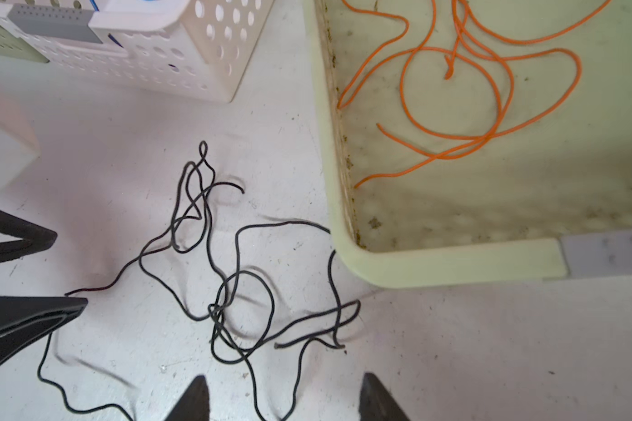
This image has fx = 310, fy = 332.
if the hand moves 2 centimetres straight ahead, does it still fall short of the grey strip at 591,258
Answer:
no
How far to go forward till I'm level with the white basket at 188,35? I need it in cm. Number only.
Answer:
13.9
Vertical offset of the white basket at 188,35 w.r.t. gripper axis, end-effector frame. I need it in cm. Number only. Positive means down.
Answer:
-9.6
Measure the sideways offset of the white basket at 188,35 from the jaws. I need it in cm. Number only. Positive means left.
Answer:
+4.9
Lateral offset, tool tip to the grey strip at 591,258? I need it in cm. Number only. Positive means left.
Answer:
-8.9
